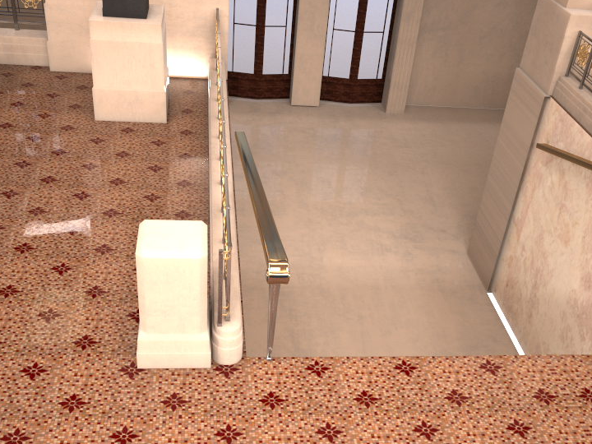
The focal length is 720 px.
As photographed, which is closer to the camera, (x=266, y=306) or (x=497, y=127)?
(x=266, y=306)

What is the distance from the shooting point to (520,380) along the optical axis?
451 centimetres

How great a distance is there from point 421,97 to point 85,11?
10.2 metres

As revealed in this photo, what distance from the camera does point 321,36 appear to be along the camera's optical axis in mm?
15600

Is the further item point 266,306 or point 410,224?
point 410,224

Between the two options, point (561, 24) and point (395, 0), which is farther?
point (395, 0)

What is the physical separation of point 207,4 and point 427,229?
18.2ft

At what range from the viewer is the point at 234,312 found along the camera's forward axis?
4.47m

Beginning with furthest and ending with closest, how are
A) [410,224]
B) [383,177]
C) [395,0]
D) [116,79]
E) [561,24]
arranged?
[395,0] > [383,177] > [410,224] > [561,24] > [116,79]

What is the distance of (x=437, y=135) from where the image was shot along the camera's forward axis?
15.6 m

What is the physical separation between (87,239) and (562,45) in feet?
20.5

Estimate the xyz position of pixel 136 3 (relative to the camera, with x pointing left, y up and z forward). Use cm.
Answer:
(148, 200, 706)

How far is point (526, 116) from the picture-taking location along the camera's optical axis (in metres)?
9.65

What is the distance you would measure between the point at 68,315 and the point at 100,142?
2.66 m

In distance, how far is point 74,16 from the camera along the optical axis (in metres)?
8.22

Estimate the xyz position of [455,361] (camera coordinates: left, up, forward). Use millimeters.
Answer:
(-1035, -902, 4620)

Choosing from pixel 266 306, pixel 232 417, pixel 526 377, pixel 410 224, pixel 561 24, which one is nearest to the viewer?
pixel 232 417

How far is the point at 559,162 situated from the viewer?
8.84 m

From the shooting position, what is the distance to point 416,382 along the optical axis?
441cm

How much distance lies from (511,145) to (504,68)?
7.38 meters

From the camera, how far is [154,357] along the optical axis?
4291mm

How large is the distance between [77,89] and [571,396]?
6024 mm

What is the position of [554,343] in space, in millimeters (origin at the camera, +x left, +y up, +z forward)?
(-3154, -1471, 8672)
